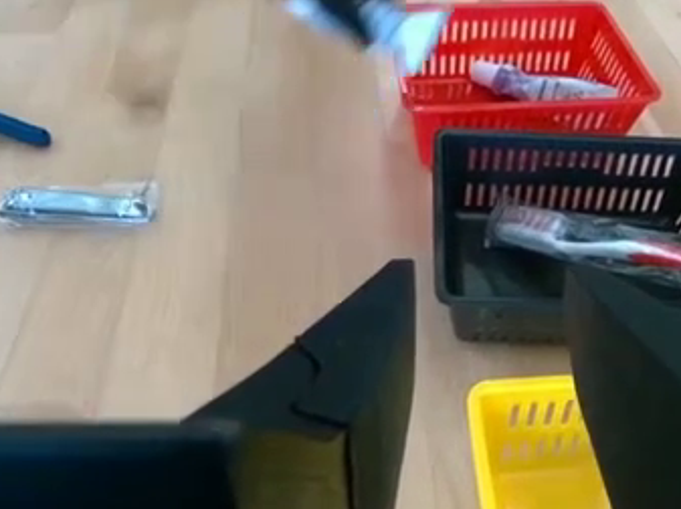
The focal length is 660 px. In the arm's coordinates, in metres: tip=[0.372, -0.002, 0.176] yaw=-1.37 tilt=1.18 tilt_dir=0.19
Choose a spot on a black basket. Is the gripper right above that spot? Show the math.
Black basket: pixel (591, 225)
Where the gripper would land: below the image
Gap right in the image ≈ 0.074 m
Gap up in the image ≈ 0.163 m
Image right, in the arm's axes = (cos(yaw), sin(yaw)) = (cos(-1.37), sin(-1.37)) = (0.199, -0.980)
Image up, in the arm's axes = (-sin(yaw), cos(yaw)) = (0.980, 0.199)
Move = gap right × image right + gap up × image up = 0.074 × (0.199, -0.980) + 0.163 × (0.980, 0.199) = (0.174, -0.040) m
Target = tip + move = (0.372, -0.002) + (0.174, -0.040) = (0.546, -0.042) m
Distance to move = √(0.174² + (-0.040)²) = 0.179 m
Lined up (within 0.02 m)? 0.179 ≥ 0.02, so no
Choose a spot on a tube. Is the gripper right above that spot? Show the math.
Tube: pixel (407, 33)
Where the gripper would land: below the image
Gap right in the image ≈ -0.023 m
Gap up in the image ≈ 0.220 m
Image right, in the arm's axes = (cos(yaw), sin(yaw)) = (cos(-1.37), sin(-1.37)) = (0.199, -0.980)
Image up, in the arm's axes = (-sin(yaw), cos(yaw)) = (0.980, 0.199)
Move = gap right × image right + gap up × image up = -0.023 × (0.199, -0.980) + 0.220 × (0.980, 0.199) = (0.211, 0.066) m
Target = tip + move = (0.372, -0.002) + (0.211, 0.066) = (0.583, 0.064) m
Distance to move = √(0.211² + 0.066²) = 0.221 m
Lined up (within 0.02 m)? 0.221 ≥ 0.02, so no
